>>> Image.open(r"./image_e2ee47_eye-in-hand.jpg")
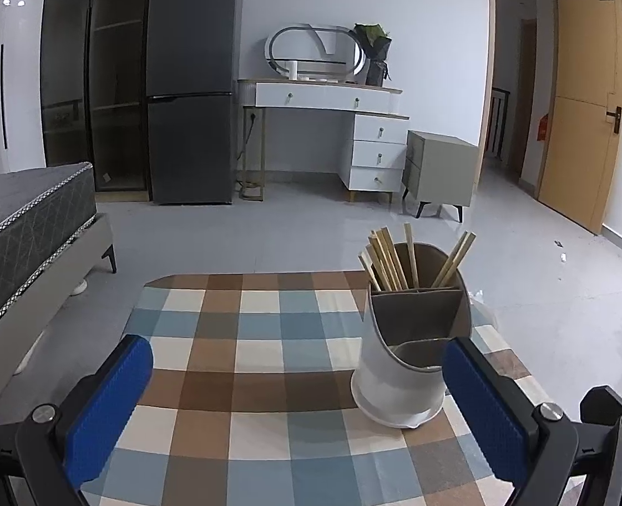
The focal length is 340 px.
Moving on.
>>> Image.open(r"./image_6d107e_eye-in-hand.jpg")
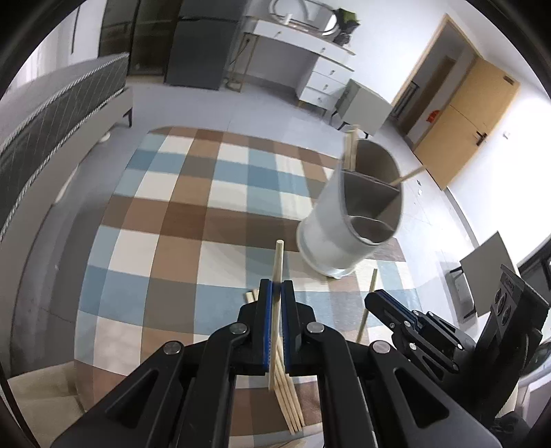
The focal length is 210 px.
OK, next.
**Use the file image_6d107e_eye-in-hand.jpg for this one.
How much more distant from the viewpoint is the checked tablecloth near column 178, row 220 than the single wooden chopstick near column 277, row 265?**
About 0.5 feet further away.

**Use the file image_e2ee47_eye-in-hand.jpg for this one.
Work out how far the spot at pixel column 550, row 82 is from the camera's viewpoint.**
Around 7.7 feet.

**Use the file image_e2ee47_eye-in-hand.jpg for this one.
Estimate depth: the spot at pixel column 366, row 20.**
Roughly 6.2 feet.

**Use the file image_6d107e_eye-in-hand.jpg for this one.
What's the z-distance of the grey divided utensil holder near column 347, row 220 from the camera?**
Somewhere near 0.7 feet.

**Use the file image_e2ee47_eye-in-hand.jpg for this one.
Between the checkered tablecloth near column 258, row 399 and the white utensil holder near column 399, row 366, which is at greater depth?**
The checkered tablecloth is the farther one.

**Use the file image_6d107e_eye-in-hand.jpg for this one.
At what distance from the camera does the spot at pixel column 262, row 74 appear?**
Somewhere near 5.7 feet.

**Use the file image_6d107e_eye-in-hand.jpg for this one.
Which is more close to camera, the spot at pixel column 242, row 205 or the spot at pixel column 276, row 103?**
The spot at pixel column 242, row 205 is closer.

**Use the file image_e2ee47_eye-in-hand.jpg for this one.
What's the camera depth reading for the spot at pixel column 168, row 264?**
That's 4.2 feet.

